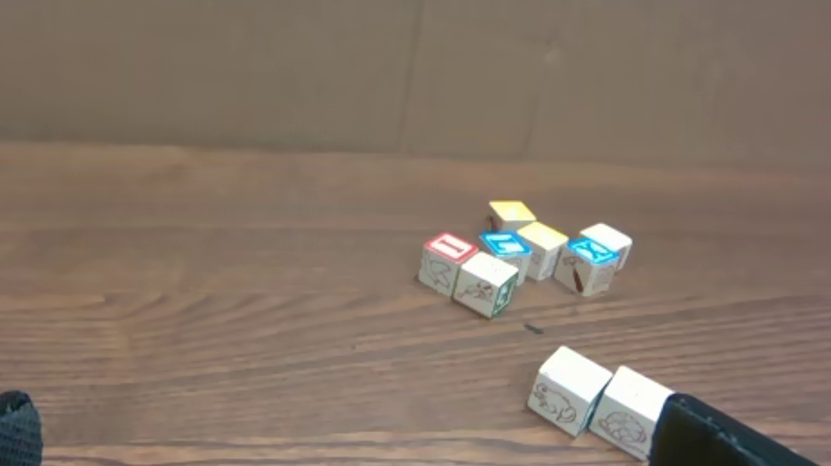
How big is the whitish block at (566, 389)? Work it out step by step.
True size ≈ 3.8 cm
Edge pixels: (551, 419), (583, 359)
Size in pixels = sqrt((583 - 551)^2 + (419 - 359)^2) = 68 px
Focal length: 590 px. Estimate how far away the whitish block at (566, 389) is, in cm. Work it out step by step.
Depth = focal length * true size / size in pixels = 590 * 3.8 / 68 = 33.0 cm
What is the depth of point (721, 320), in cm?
42.1
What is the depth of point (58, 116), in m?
0.59
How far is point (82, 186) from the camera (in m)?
0.51
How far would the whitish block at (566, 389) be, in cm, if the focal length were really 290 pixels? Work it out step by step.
Depth = focal length * true size / size in pixels = 290 * 3.8 / 68 = 16.2 cm
